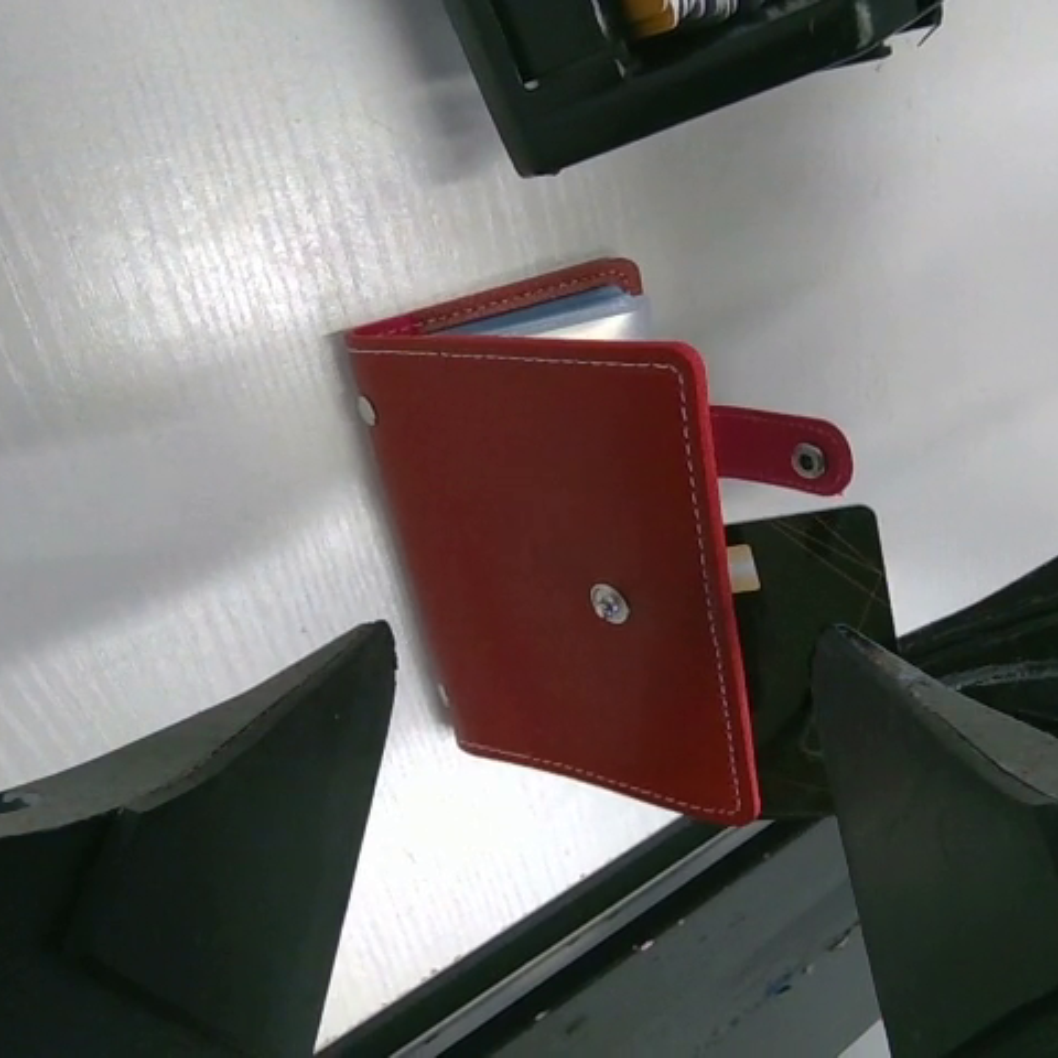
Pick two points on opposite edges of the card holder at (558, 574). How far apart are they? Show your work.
Real size ≈ 12.7 cm
Opposite edges: (562, 269), (709, 818)
Apparent size = √((709 − 562)² + (818 − 269)²) = 568 px
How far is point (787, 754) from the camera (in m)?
0.173
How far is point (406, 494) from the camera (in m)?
0.188
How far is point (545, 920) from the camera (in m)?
0.263
